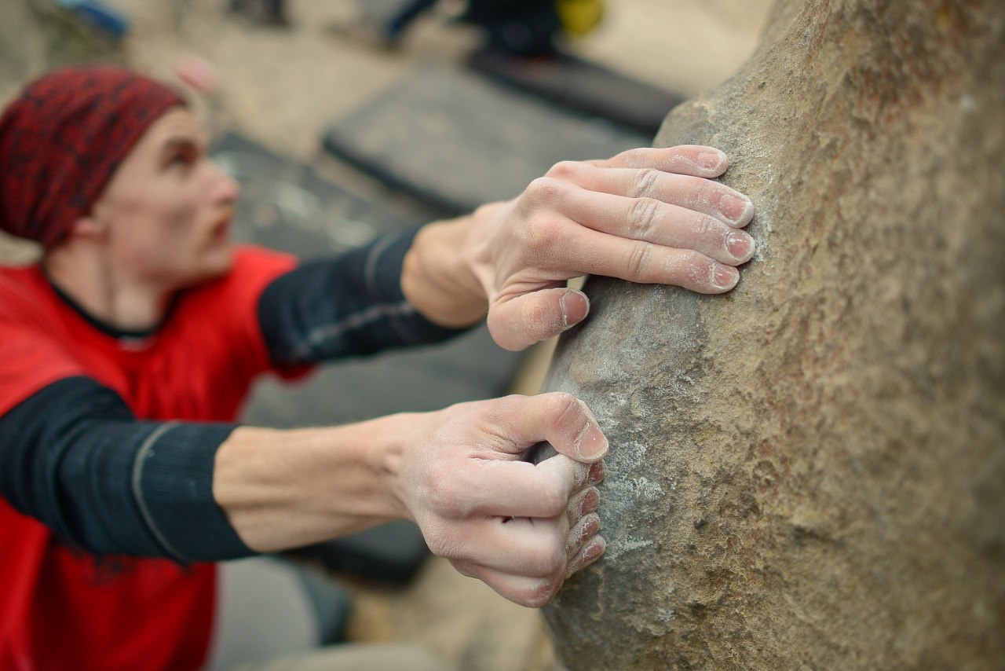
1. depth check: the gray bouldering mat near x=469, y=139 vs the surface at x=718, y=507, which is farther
gray bouldering mat near x=469, y=139
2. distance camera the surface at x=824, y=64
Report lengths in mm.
1036
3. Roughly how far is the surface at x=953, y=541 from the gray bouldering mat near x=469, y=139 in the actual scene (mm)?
2339
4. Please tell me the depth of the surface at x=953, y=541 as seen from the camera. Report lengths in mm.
912
